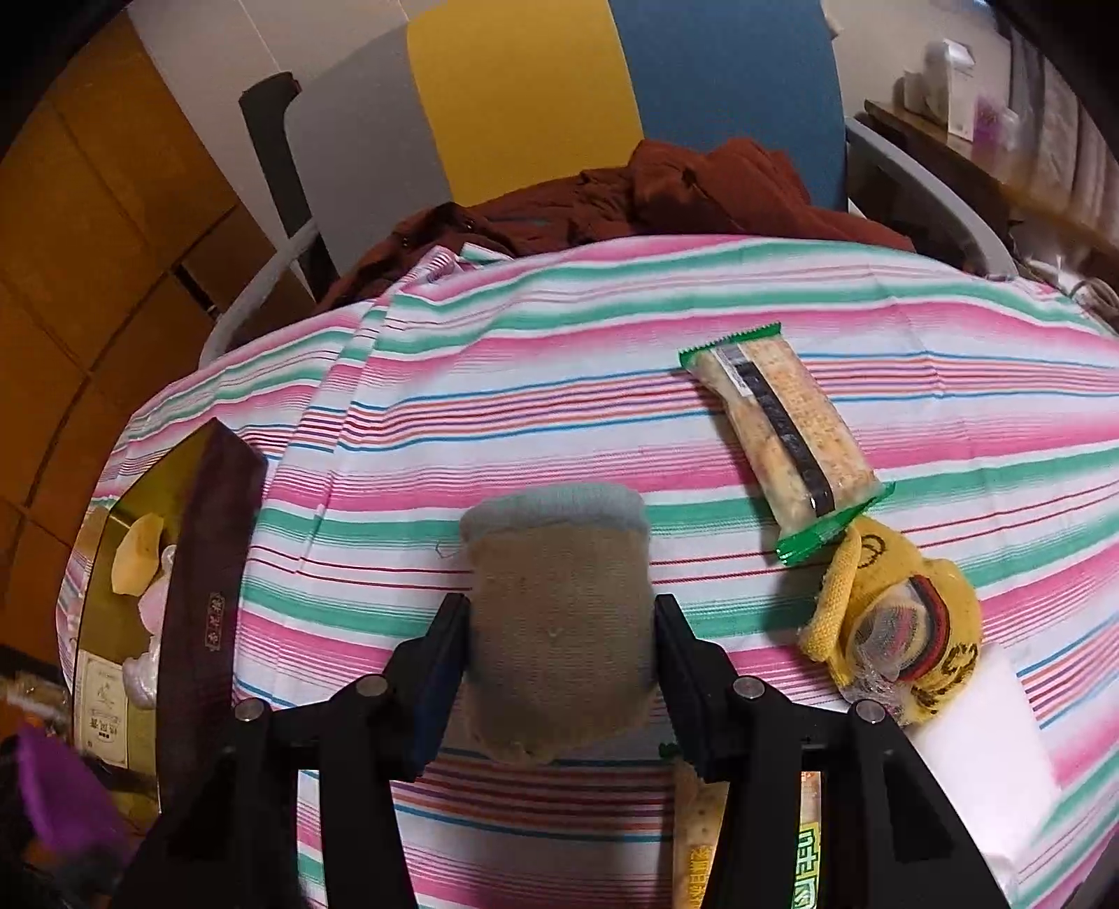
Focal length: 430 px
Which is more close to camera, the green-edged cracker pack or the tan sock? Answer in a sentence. I'd say the tan sock.
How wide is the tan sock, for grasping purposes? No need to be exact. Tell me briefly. Approximately 48 mm.
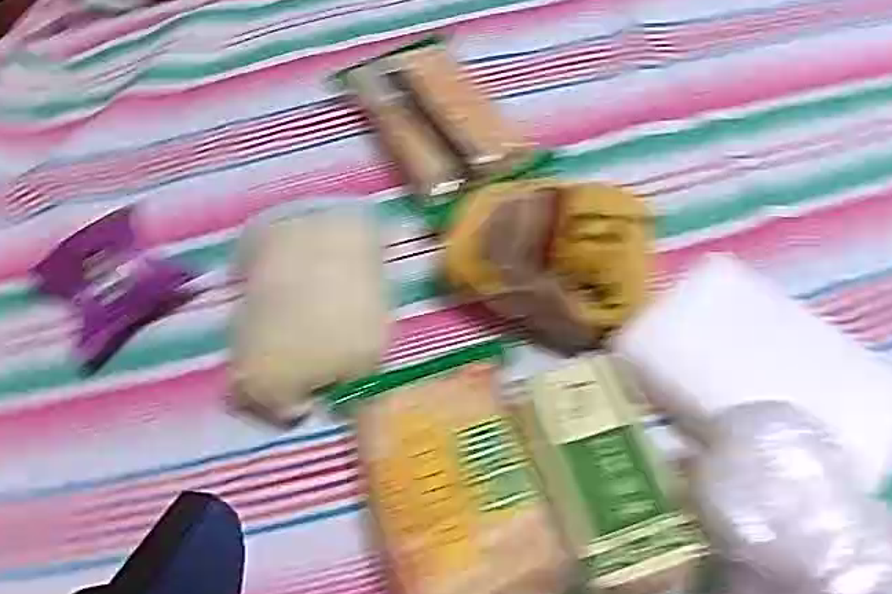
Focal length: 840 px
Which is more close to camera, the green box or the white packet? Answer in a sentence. I'd say the green box.
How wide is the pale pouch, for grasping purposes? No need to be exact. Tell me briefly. Approximately 58 mm.
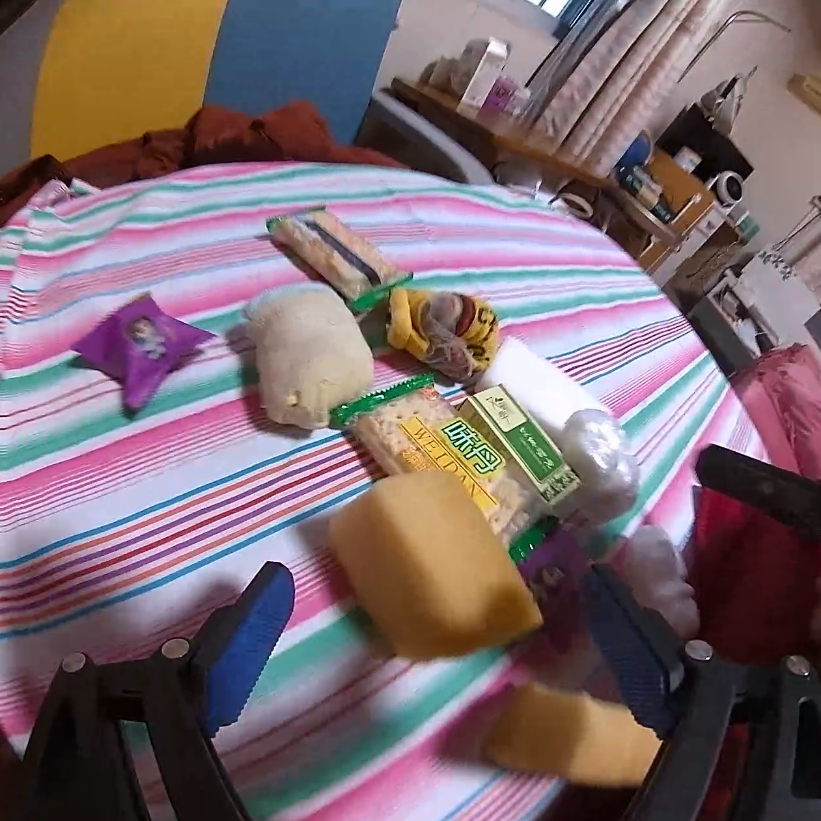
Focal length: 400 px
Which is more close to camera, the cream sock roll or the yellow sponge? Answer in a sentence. I'd say the yellow sponge.
